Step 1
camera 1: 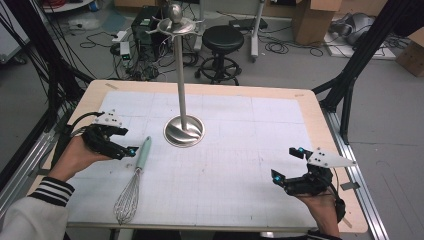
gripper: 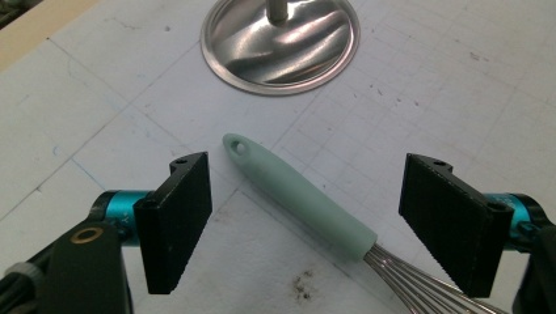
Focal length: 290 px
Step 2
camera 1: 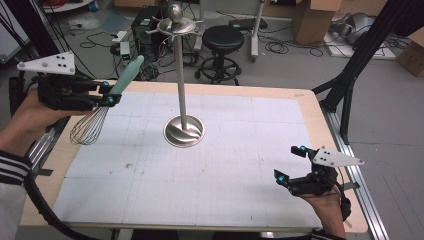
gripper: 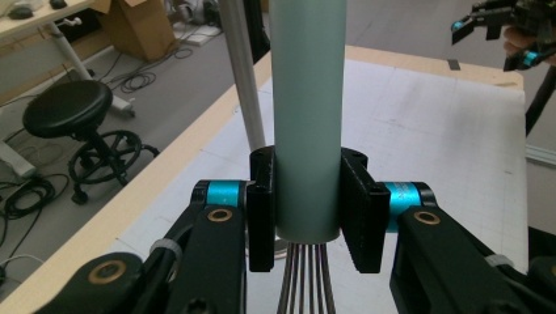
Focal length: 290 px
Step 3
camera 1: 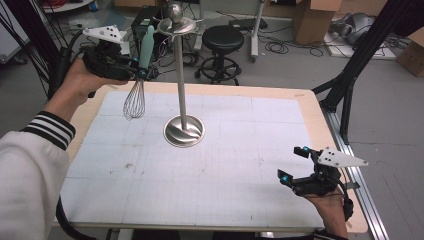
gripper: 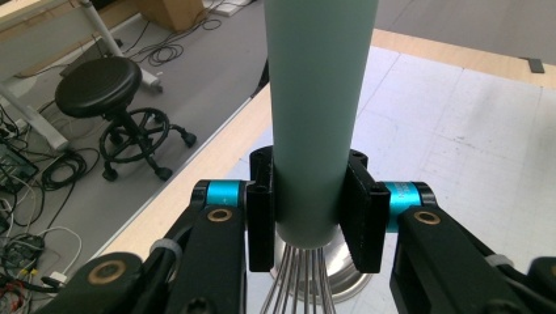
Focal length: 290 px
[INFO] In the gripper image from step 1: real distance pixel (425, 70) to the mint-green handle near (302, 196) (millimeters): 160
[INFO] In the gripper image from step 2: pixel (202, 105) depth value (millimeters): 1747
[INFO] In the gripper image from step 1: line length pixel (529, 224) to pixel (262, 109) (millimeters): 192
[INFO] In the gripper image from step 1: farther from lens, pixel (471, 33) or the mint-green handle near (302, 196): pixel (471, 33)
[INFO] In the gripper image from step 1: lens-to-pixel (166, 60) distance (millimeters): 262
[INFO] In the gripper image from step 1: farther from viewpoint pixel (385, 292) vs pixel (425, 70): pixel (425, 70)
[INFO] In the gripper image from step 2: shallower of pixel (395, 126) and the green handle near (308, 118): green handle near (308, 118)
